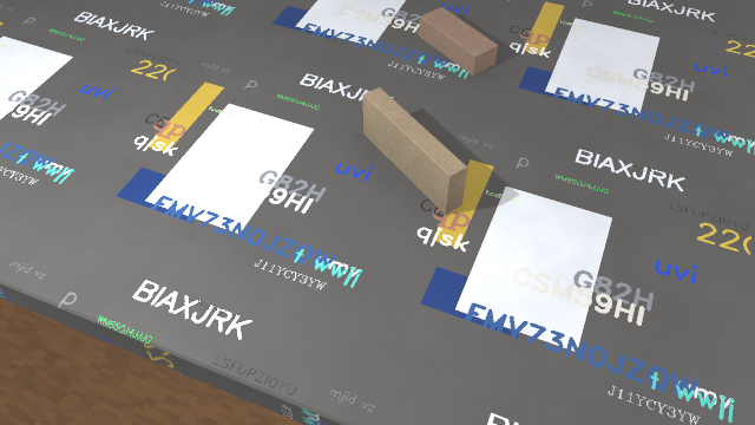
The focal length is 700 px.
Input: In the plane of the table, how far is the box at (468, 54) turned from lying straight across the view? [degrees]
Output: 52°
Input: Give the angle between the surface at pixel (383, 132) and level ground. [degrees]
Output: 90°
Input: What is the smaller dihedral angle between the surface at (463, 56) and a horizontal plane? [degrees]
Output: 89°
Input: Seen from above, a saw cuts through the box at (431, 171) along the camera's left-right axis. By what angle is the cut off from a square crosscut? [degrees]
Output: 36°
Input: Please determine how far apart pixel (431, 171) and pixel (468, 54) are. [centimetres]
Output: 17 cm
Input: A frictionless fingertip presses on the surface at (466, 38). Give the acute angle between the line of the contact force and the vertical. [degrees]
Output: 0°
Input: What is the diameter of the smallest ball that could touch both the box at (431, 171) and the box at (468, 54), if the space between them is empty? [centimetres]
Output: 12 cm
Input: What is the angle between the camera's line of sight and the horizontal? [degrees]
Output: 49°
